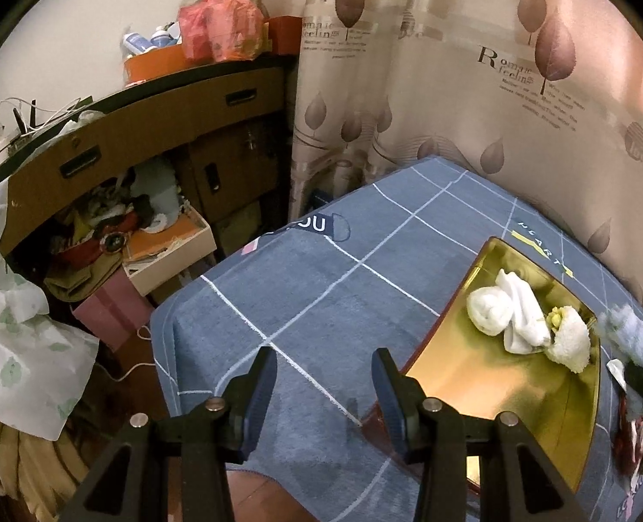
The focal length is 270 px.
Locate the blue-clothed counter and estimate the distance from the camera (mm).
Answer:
(311, 286), 237 mm

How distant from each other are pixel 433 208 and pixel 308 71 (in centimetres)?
39.2

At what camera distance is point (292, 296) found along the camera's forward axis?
227 mm

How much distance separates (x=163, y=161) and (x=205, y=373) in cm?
78.0

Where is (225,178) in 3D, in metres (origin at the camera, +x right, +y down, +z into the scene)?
(-0.279, -0.243, 0.712)

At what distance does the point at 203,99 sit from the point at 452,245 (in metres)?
0.592

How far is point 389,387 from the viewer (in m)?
0.085

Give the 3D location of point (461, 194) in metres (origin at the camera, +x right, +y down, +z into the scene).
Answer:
(0.240, -0.119, 0.404)

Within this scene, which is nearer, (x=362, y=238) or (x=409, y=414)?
(x=409, y=414)

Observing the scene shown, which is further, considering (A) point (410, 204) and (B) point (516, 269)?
(A) point (410, 204)

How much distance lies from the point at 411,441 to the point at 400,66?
0.586m

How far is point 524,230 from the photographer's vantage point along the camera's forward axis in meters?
0.355

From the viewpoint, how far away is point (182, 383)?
0.670ft

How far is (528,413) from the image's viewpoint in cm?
14.8

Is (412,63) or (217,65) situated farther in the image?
(217,65)

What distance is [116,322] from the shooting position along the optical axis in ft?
2.156

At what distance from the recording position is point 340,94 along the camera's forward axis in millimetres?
529

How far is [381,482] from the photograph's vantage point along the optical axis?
0.397 feet
